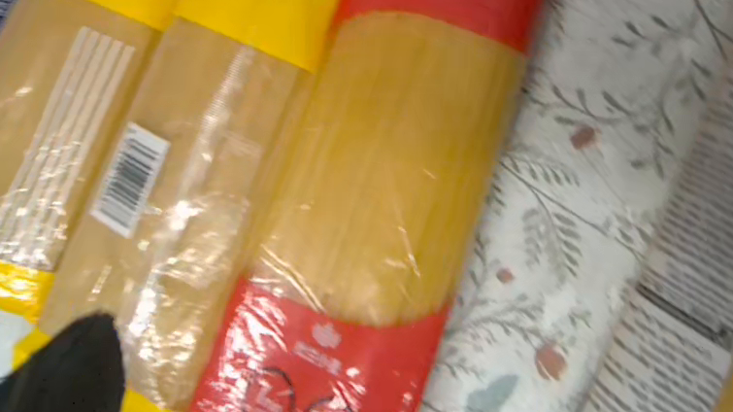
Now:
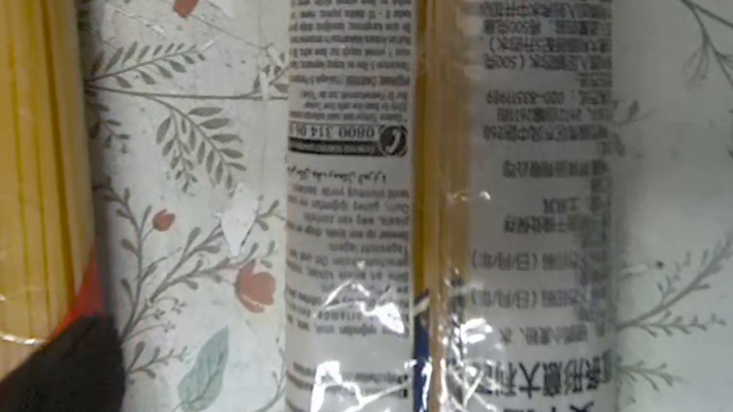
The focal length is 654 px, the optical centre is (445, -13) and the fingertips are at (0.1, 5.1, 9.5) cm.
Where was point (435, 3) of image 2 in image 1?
out of view
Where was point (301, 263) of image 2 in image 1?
[624, 377]
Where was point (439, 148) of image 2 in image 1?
out of view
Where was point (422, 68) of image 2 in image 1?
out of view
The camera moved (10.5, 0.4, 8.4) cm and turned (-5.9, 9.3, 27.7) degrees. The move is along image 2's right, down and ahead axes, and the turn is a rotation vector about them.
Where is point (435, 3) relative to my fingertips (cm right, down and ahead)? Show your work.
Match in image 1: out of view, so can't triangulate
Depth by eye ~ 16.4 cm
Right of the camera = (x - centre x) * depth / focal length = (435 - 445) * 16.4 / 654 = -0.3 cm
Down from the camera = (y - centre y) * depth / focal length = (3 - (-13)) * 16.4 / 654 = 0.4 cm
Offset = (right, down, depth) - fingertips = (-0.3, 0.4, 16.4) - (0.1, 5.1, 9.5) = (-0.4, -4.7, 6.9) cm
Between the fingers? no
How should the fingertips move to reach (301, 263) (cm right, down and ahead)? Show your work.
Match in image 1: (624, 377)
Lens distortion: small
Corrected for the turn = (624, 377) rotated by (5.9, -9.3, -27.7) degrees = (641, 187)
Parallax in x = 641 - 301 = 340 px
Pixels from centre = 641 - 445 = 196 px
Depth = (focal length * move right - pixels from centre * move ahead) / parallax = (654 * 10.5 - 196 * 8.4) / 340 = (6867 - 1646.4) / 340 = 5220.6 / 340 = 15.4 cm
Right of the camera ~ -3.4 cm
Down from the camera ~ 6.1 cm
Offset = (right, down, depth) - fingertips = (-3.4, 6.1, 15.4) - (0.1, 5.1, 9.5) = (-3.5, 1.0, 5.9) cm
Between the fingers? no
